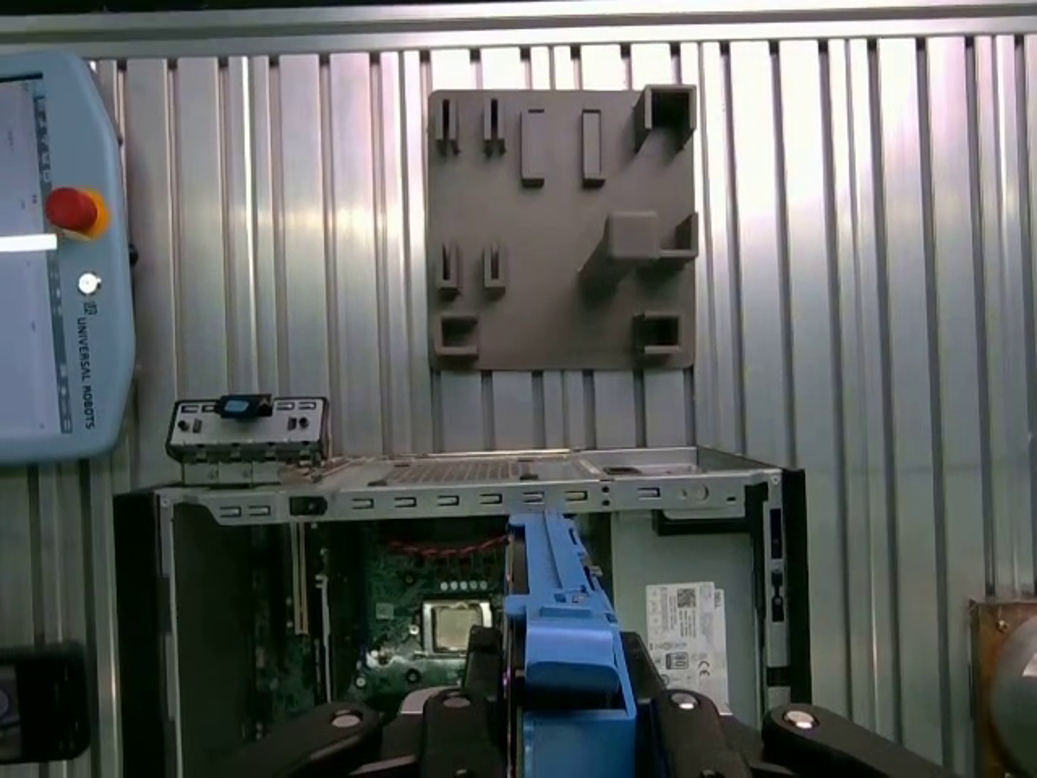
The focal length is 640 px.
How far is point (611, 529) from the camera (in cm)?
34.6
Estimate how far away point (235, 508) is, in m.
0.33
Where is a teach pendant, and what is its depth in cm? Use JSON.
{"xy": [57, 261], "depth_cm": 45.4}
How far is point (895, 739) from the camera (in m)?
0.51
